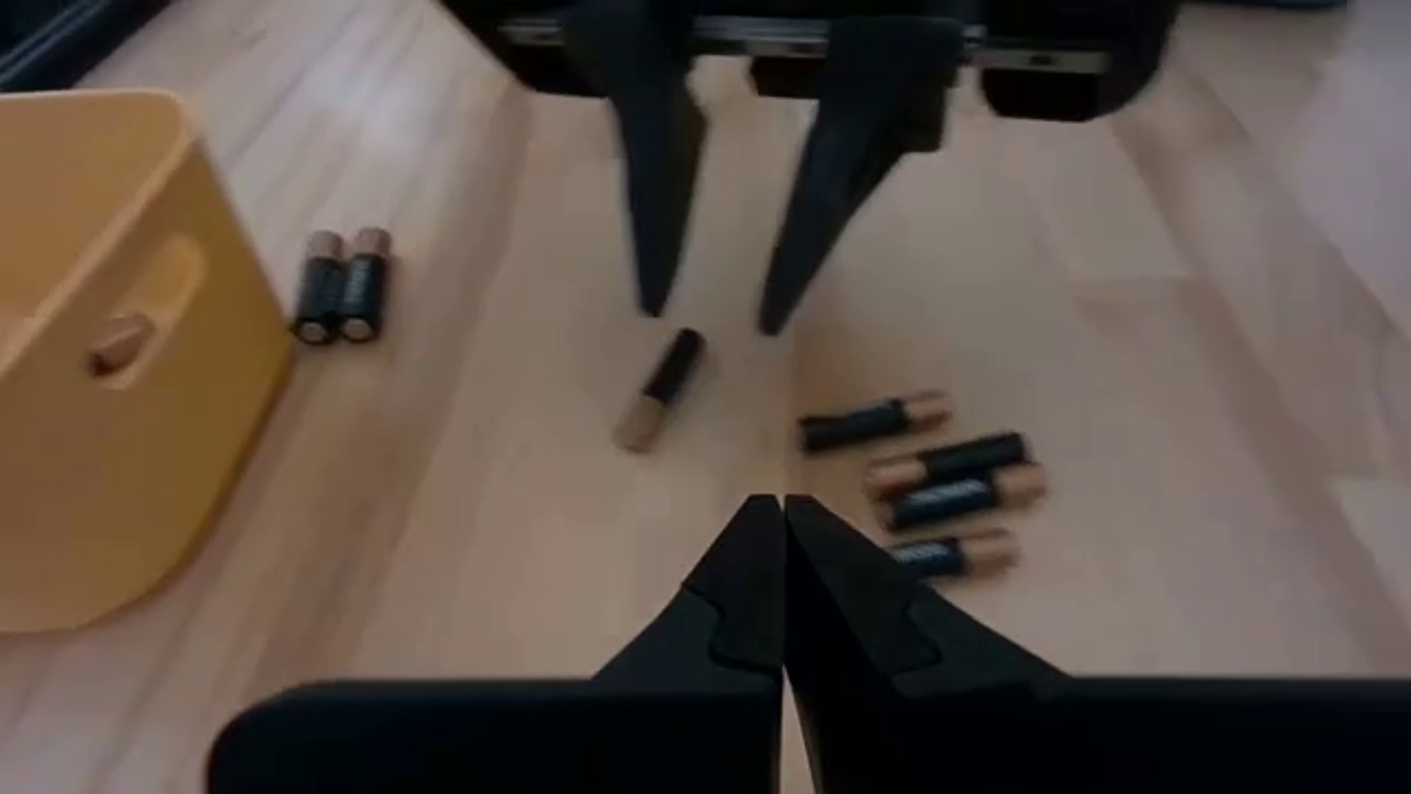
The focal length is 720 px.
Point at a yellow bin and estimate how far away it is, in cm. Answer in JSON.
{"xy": [124, 437], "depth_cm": 16.7}
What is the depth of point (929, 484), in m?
0.188
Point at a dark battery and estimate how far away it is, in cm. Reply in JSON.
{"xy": [369, 265], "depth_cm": 25.2}
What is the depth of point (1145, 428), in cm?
20.2
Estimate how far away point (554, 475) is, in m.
0.207
